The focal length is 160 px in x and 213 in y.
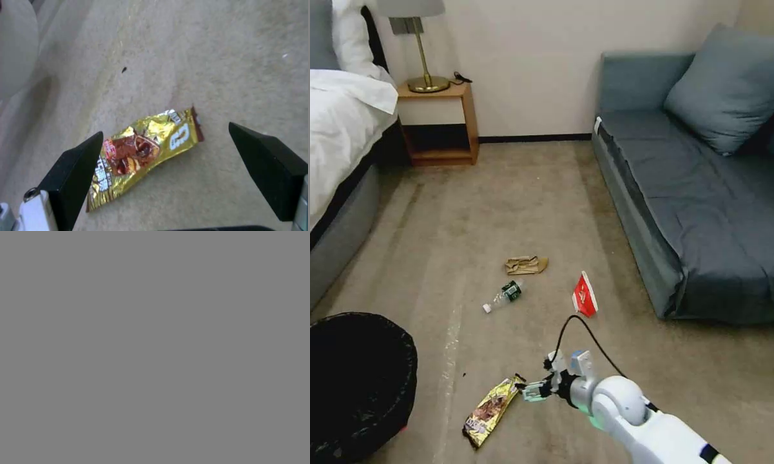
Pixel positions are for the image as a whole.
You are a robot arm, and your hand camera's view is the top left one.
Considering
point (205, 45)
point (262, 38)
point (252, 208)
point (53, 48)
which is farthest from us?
point (53, 48)

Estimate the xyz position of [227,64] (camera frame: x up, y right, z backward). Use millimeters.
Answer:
(54, 106, -228)

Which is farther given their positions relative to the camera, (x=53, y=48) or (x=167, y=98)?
(x=53, y=48)

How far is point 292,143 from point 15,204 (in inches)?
20.21

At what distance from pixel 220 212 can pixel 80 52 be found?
0.402 metres

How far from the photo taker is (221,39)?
9.54 inches

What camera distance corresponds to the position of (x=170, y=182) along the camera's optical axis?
0.218m

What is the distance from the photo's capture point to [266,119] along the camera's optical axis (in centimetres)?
18.9

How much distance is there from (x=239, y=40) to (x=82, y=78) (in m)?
0.325

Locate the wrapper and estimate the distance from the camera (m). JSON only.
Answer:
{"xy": [144, 150], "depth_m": 0.232}

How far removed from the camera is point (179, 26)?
0.285 m

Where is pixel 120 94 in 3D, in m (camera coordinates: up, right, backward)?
(0.027, -0.066, -0.304)

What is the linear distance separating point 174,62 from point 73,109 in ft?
0.793

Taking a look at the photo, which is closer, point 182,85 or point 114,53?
point 182,85

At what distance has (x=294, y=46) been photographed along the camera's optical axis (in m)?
0.198

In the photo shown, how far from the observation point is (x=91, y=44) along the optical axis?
0.394m

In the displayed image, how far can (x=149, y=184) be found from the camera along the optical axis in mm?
230

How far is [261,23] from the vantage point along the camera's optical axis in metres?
0.223
